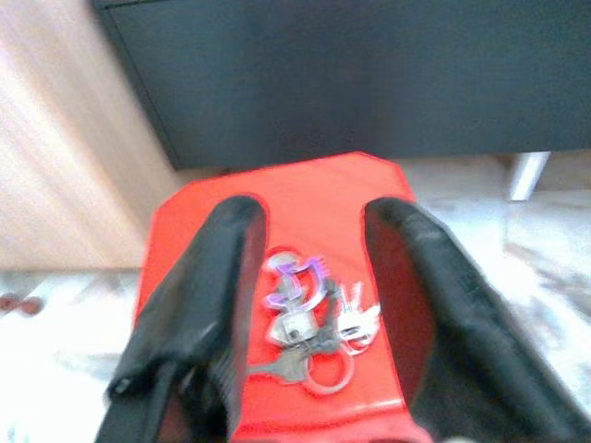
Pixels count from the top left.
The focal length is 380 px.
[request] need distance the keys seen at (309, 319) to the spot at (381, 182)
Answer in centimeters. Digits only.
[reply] 18.9
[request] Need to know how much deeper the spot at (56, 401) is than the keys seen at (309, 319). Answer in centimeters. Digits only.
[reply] 48.2
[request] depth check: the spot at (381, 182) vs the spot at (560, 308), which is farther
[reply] spot at (560, 308)
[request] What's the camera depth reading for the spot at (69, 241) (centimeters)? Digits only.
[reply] 73.5
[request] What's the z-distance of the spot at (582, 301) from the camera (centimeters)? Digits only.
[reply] 74.3
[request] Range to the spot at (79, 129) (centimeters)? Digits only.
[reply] 54.4
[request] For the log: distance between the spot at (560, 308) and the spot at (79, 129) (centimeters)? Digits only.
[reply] 92.3
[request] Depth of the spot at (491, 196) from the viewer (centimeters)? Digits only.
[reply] 93.5
